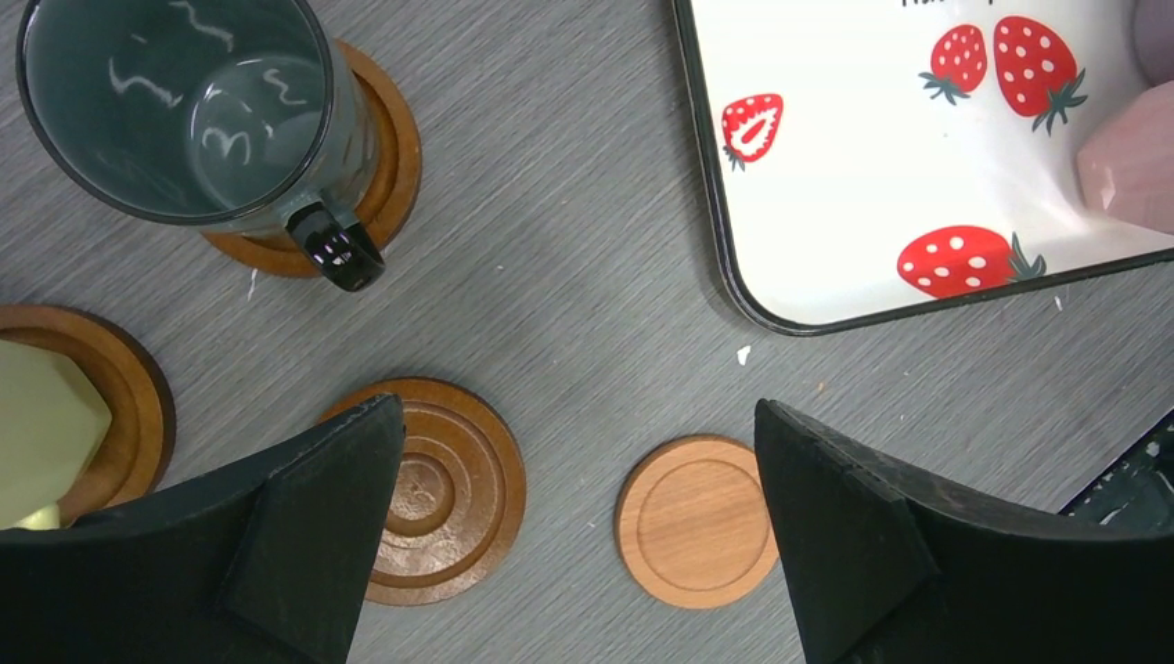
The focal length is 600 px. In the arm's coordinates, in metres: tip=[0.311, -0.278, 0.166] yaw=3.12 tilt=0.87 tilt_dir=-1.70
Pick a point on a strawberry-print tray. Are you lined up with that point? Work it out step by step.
Strawberry-print tray: pixel (899, 116)
Where the gripper would land, going straight down: (543, 369)
Error right in the image ~ 0.184 m
Error up in the image ~ 0.131 m
Image right, in the arm's axes = (cos(yaw), sin(yaw)) = (cos(3.12), sin(3.12)) = (-1.000, 0.022)
Image up, in the arm's axes = (-sin(yaw), cos(yaw)) = (-0.022, -1.000)
Move = error right * image right + error up * image up = 0.184 * (-1.000, 0.022) + 0.131 * (-0.022, -1.000) = (-0.187, -0.127) m
New position = tip + move = (0.311, -0.278) + (-0.187, -0.127) = (0.124, -0.405) m
Length of the move = sqrt((-0.187)**2 + (-0.127)**2) = 0.226 m
Lined up (within 0.02 m)? 0.226 >= 0.02, so no
